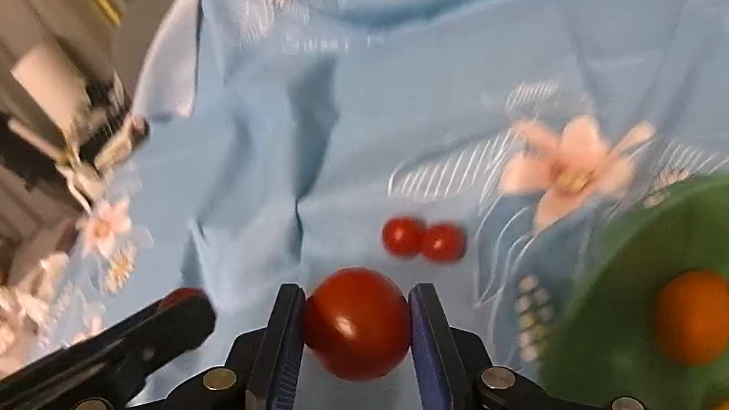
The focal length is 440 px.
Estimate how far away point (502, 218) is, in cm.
25.1
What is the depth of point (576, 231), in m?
0.212
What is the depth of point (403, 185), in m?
0.305
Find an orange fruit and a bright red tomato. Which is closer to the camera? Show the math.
Orange fruit: pixel (695, 315), depth: about 14.7 cm
Bright red tomato: pixel (357, 325), depth: about 10.6 cm
Compare the depths: 10.6 < 14.7
Answer: bright red tomato
